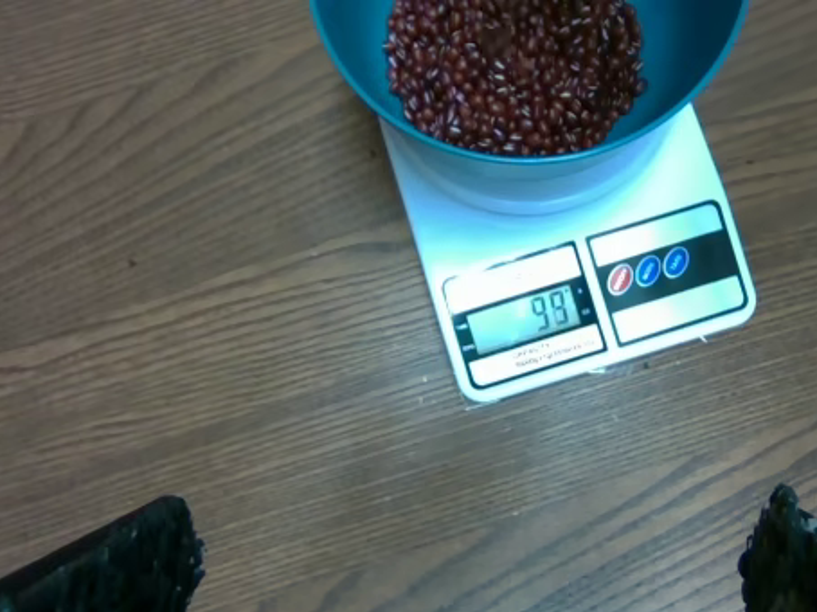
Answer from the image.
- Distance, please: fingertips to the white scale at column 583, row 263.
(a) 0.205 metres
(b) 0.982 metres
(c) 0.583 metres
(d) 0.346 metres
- a
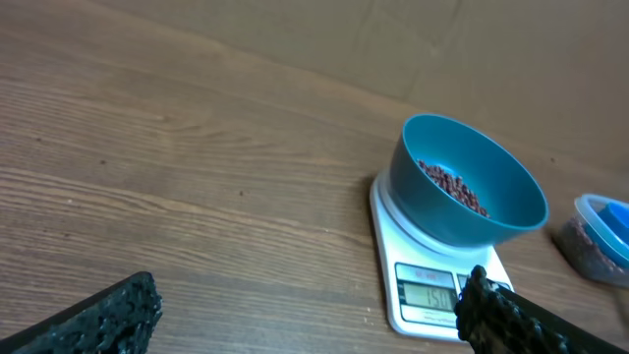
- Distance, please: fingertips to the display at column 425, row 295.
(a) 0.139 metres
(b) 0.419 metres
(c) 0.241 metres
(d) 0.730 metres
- c
